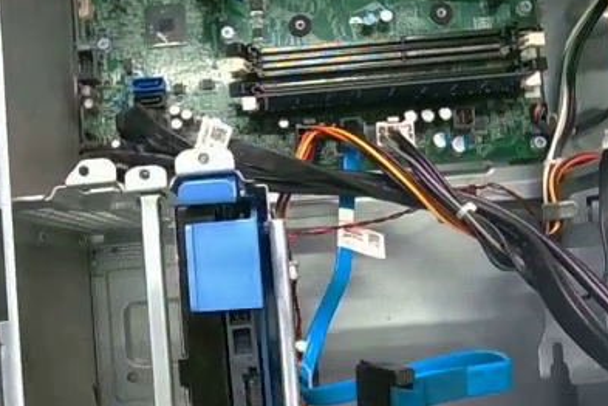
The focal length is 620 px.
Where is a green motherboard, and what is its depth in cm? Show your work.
Position in the image: (280, 17)
Edges: (76, 12), (536, 12)
Size in pixels = 536 - 76 = 460 px
True size ≈ 24.4 cm
Depth = focal length * true size / size in pixels = 620 * 24.4 / 460 = 32.9 cm
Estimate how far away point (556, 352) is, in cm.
27.5
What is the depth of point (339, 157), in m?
0.294
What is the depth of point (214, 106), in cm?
32.6
